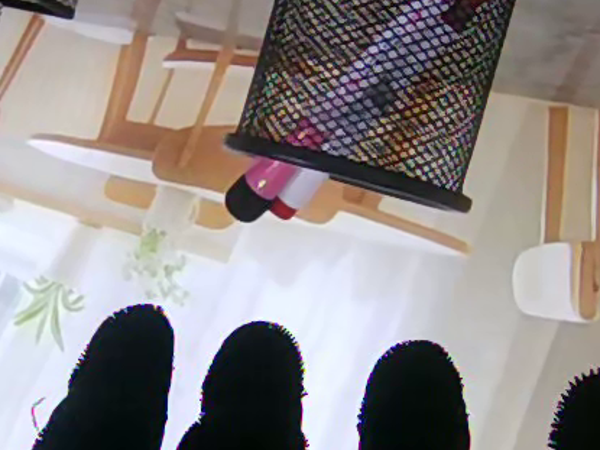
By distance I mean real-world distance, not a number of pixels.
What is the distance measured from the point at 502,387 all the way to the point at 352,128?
0.293 meters

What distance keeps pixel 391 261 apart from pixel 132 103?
284 millimetres

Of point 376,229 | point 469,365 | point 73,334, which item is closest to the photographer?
point 469,365

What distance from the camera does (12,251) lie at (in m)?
0.691

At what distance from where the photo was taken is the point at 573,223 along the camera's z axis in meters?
0.515

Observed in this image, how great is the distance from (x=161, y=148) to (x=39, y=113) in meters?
0.158

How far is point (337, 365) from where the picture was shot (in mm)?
533

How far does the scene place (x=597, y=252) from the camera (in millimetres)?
505

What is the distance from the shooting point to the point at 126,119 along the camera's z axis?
68.3 cm

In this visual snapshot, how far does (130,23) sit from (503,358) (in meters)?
0.395

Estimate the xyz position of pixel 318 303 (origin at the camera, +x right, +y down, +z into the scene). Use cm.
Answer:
(1.1, 5.4, 55.1)

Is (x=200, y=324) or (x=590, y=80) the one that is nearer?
(x=590, y=80)

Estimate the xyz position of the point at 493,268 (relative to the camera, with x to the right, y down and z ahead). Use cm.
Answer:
(12.2, 2.8, 52.2)

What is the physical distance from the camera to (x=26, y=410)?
0.614 meters

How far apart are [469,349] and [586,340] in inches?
2.67

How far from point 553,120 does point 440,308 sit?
145 mm

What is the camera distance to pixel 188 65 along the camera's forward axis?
672mm

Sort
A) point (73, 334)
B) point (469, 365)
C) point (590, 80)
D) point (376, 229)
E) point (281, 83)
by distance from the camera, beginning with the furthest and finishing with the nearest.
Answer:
point (73, 334) > point (376, 229) > point (469, 365) > point (590, 80) > point (281, 83)

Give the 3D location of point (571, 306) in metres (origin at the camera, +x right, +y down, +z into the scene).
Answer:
(0.163, 0.049, 0.499)

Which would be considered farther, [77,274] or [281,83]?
[77,274]

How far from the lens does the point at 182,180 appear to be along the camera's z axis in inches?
24.69

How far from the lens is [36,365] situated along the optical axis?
2.060 feet
